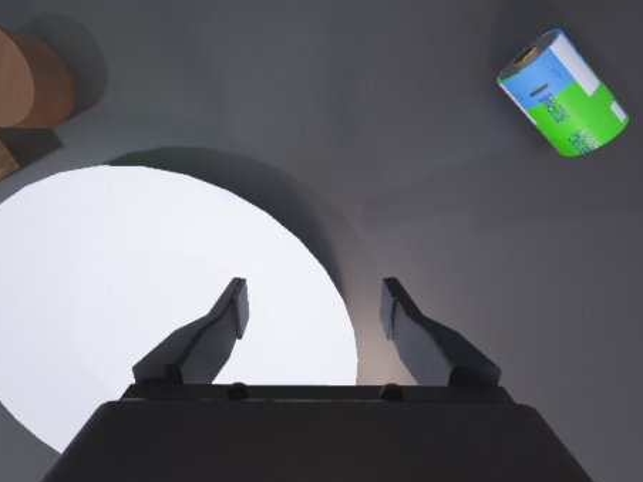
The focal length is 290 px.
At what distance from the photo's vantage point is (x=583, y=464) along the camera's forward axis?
24.1cm

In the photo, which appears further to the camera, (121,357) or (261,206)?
(121,357)

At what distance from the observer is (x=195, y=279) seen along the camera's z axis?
181 mm

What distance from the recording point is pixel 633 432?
229 mm

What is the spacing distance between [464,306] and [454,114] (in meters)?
0.115

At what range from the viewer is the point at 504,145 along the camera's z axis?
15.8 centimetres

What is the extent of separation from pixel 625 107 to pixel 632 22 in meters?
0.037

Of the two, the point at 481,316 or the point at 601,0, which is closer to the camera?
the point at 601,0

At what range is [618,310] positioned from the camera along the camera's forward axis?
0.633 ft

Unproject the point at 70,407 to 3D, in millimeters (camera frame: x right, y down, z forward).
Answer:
(-183, 120, 206)

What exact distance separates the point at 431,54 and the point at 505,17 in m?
0.035

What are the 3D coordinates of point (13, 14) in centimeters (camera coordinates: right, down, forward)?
(-15.1, -11.1, 13.5)

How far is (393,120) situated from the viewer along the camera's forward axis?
0.154 metres

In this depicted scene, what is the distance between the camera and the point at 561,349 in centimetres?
20.3

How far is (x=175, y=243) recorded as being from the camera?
17.0cm

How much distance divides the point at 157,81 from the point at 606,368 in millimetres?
330

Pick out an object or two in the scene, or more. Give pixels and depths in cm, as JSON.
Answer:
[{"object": "battery", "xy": [562, 95], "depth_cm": 12.8}, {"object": "plate", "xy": [131, 283], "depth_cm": 18.2}, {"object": "cylinder", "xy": [4, 76], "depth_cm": 12.4}]

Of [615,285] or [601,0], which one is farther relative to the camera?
[615,285]
